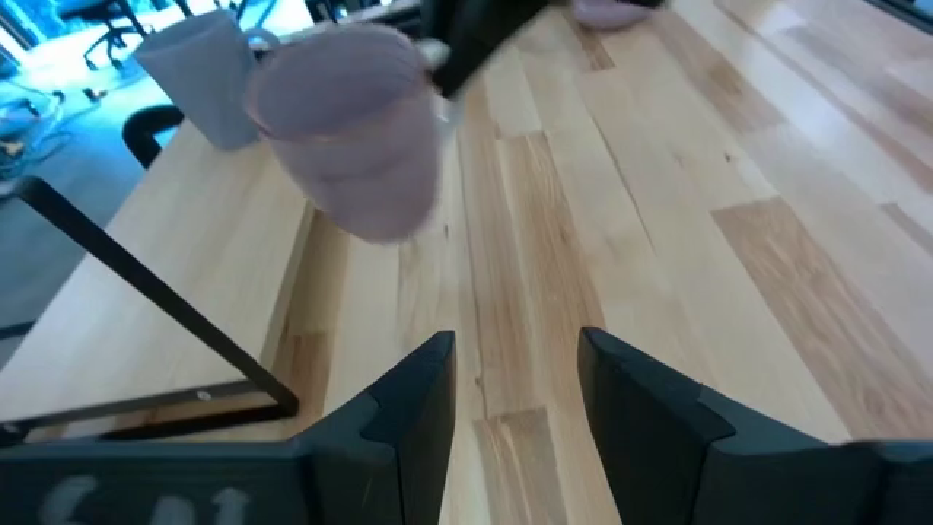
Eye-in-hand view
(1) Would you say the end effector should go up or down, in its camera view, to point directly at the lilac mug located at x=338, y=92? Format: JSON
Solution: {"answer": "up"}
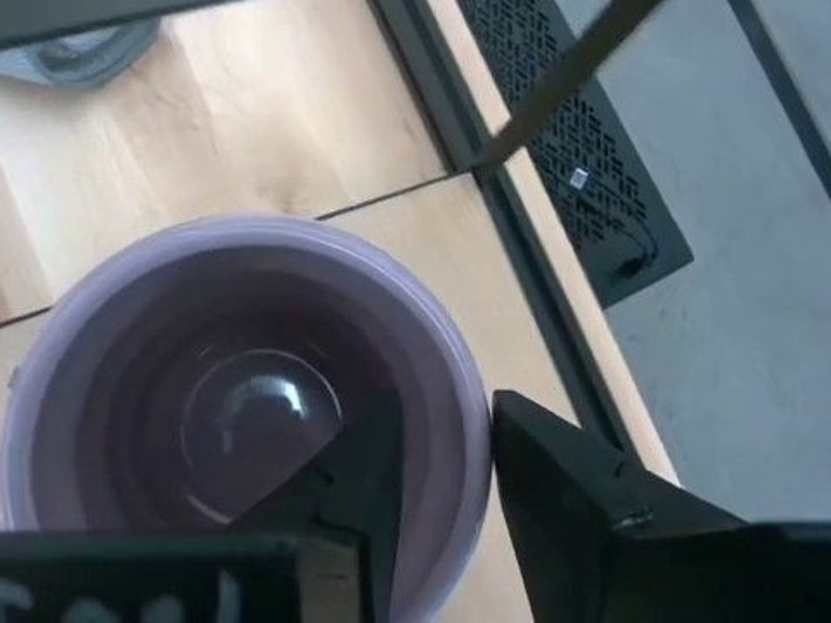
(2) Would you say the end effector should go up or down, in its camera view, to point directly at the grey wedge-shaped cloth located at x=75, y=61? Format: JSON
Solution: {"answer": "up"}
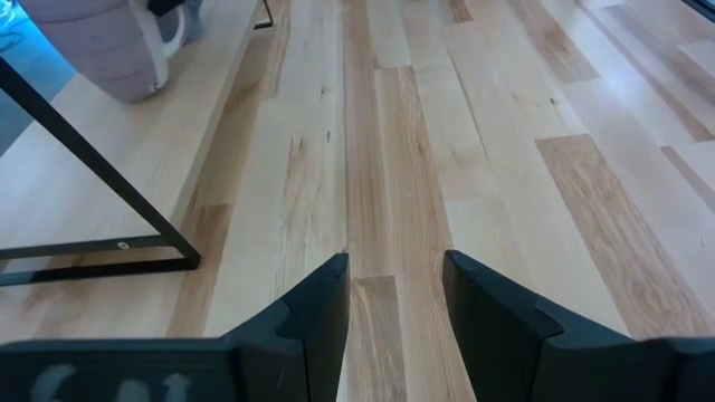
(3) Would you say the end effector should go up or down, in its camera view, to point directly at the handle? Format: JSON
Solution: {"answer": "up"}
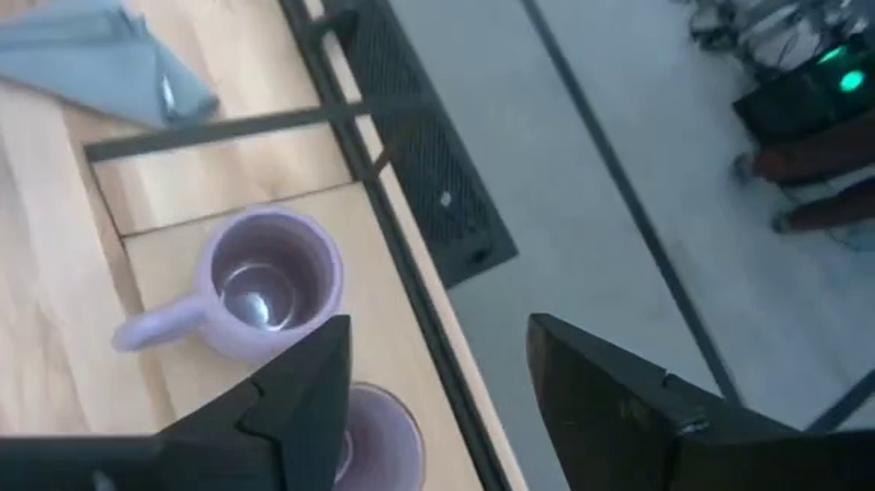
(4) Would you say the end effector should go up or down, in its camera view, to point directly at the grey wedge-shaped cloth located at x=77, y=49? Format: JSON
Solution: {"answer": "up"}
